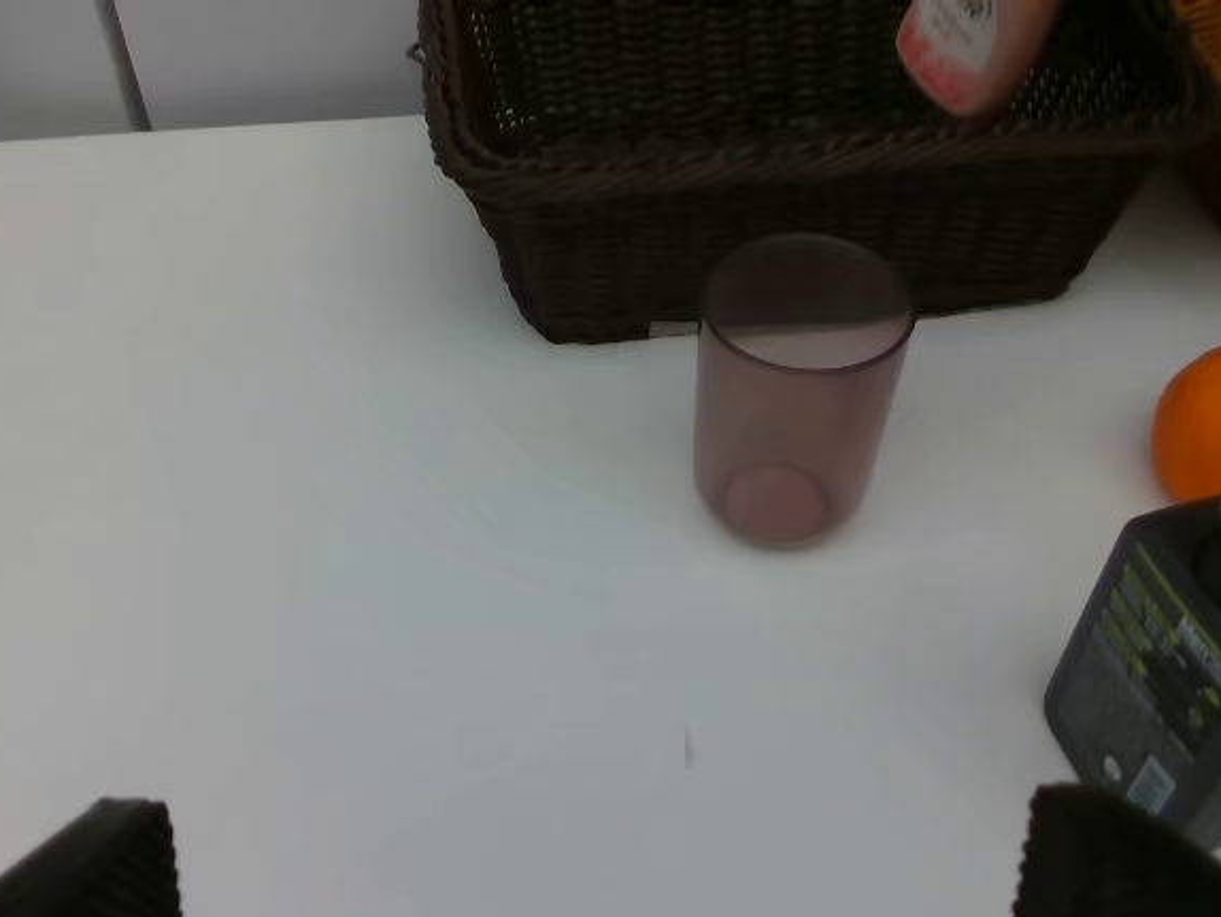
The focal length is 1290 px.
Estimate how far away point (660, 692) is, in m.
0.442
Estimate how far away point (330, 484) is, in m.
0.510
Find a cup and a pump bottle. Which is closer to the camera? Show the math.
Cup: at (800, 384), depth ~ 40.4 cm
Pump bottle: at (1156, 684), depth ~ 36.2 cm
Compare the depths: 36.2 < 40.4
Closer to the camera: pump bottle
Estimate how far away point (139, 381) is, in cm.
55.2
